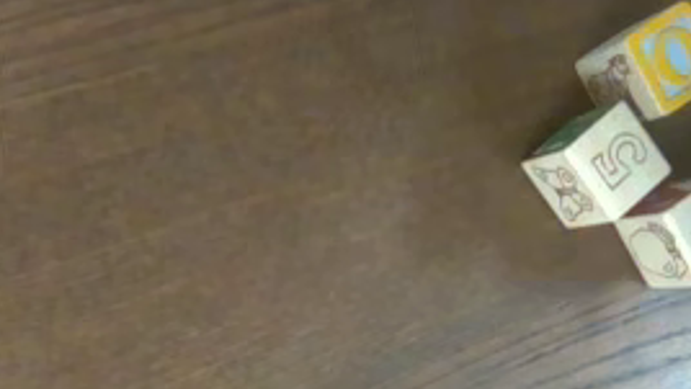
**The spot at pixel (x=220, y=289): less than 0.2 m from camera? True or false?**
False

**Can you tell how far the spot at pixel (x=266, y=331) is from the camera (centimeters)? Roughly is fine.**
28 cm

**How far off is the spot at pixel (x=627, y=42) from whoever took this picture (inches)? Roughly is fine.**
12 in

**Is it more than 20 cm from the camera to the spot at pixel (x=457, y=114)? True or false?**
True

